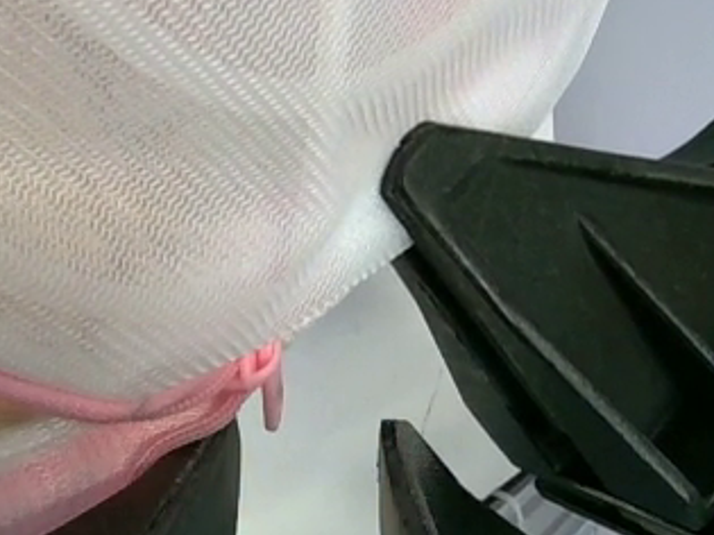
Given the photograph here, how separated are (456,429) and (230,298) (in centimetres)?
40.1

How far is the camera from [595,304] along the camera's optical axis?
0.147m

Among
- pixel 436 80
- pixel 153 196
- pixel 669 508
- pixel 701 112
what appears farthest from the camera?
pixel 701 112

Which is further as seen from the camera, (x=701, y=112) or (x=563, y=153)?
(x=701, y=112)

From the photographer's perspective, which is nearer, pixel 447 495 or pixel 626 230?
pixel 447 495

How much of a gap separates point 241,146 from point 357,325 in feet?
0.977

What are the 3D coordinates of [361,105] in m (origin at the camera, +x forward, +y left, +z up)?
(0.118, -0.001, 0.021)

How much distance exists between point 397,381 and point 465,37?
1.069 feet

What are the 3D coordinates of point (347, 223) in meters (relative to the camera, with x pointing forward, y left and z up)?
(0.123, 0.001, 0.006)

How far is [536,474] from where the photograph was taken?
0.180 metres

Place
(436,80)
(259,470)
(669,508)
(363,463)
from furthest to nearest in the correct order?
(363,463) > (259,470) > (669,508) > (436,80)

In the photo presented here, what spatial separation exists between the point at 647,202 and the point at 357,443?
0.268 metres

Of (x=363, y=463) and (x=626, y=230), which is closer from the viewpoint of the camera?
(x=626, y=230)

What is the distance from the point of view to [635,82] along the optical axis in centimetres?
68.2

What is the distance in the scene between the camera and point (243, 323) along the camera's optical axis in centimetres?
11.7

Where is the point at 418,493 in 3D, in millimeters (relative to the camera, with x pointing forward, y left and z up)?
(105, -7, -27)

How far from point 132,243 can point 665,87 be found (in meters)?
0.636

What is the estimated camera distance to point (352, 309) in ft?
1.317

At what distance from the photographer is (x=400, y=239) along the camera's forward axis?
132 millimetres

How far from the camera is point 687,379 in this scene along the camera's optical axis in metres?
0.156

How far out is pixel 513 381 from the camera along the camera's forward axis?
0.158m

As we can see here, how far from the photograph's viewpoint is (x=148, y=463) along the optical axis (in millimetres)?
122
